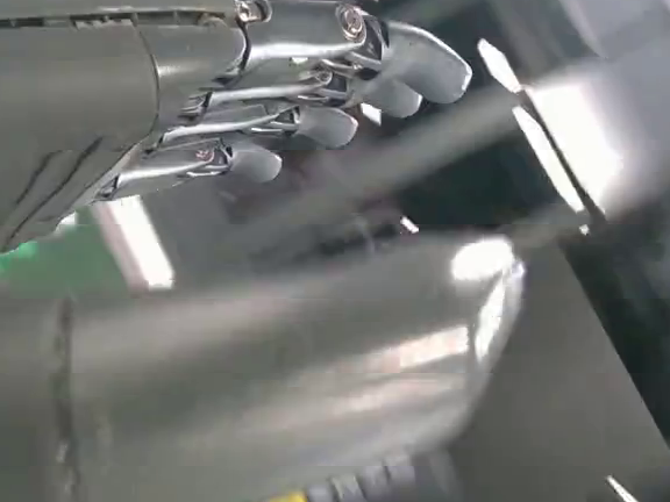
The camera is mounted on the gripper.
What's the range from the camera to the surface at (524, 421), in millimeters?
About 305 mm.
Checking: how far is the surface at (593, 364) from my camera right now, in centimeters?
About 31.1 cm.
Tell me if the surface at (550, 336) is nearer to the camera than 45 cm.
Yes.
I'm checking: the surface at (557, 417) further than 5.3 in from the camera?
Yes.
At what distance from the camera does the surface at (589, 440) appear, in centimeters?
About 30.9 cm.
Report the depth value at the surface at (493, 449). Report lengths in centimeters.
About 30.2 cm.
